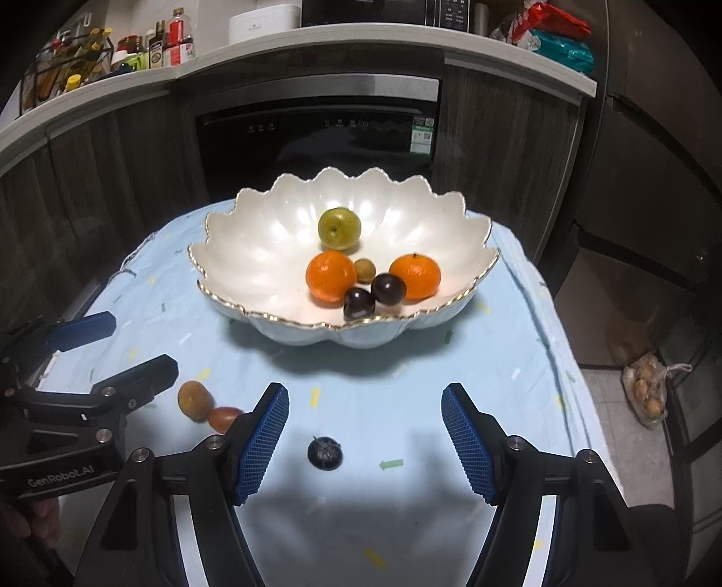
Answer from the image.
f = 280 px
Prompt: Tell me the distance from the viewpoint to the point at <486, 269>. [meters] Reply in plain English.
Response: In camera coordinates, the point at <486, 269> has a depth of 0.198 meters.

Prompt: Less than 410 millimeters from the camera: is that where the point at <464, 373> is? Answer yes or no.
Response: yes

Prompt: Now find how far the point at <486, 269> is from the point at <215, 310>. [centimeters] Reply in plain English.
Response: The point at <215, 310> and the point at <486, 269> are 24.8 centimeters apart.

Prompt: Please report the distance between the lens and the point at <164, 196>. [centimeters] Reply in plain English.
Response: Measured from the camera, the point at <164, 196> is 51.5 centimeters away.

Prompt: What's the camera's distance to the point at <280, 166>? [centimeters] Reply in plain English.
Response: Seen from the camera, the point at <280, 166> lies at a depth of 57.6 centimeters.

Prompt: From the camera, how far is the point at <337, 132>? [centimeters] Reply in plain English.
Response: The point at <337, 132> has a depth from the camera of 50.7 centimeters.

